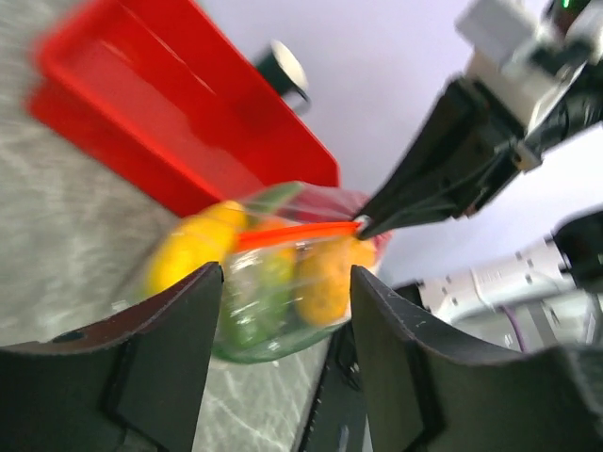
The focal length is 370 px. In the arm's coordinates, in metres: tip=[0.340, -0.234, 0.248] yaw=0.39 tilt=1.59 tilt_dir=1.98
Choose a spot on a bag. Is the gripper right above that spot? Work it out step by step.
Bag: pixel (285, 249)
Going straight down, the gripper lands at: (42, 389)
Error right in the picture ≈ 0.070 m
Error up in the picture ≈ 0.086 m
Picture right, in the arm's axes = (cos(yaw), sin(yaw)) = (cos(0.39), sin(0.39)) = (0.925, 0.380)
Picture up, in the arm's axes = (-sin(yaw), cos(yaw)) = (-0.380, 0.925)
Move = error right · picture right + error up · picture up = 0.070 · (0.925, 0.380) + 0.086 · (-0.380, 0.925) = (0.032, 0.106) m
Target = tip + move = (0.340, -0.234) + (0.032, 0.106) = (0.372, -0.128) m
Distance to move = √(0.032² + 0.106²) = 0.111 m
Lined up (within 0.02 m)? 0.111 ≥ 0.02, so no
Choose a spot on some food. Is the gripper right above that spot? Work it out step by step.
Food: pixel (323, 270)
Going straight down, the gripper lands at: (42, 389)
Error right in the picture ≈ 0.102 m
Error up in the picture ≈ 0.079 m
Picture right, in the arm's axes = (cos(yaw), sin(yaw)) = (cos(0.39), sin(0.39)) = (0.925, 0.380)
Picture up, in the arm's axes = (-sin(yaw), cos(yaw)) = (-0.380, 0.925)
Move = error right · picture right + error up · picture up = 0.102 · (0.925, 0.380) + 0.079 · (-0.380, 0.925) = (0.064, 0.112) m
Target = tip + move = (0.340, -0.234) + (0.064, 0.112) = (0.404, -0.122) m
Distance to move = √(0.064² + 0.112²) = 0.129 m
Lined up (within 0.02 m)? 0.129 ≥ 0.02, so no
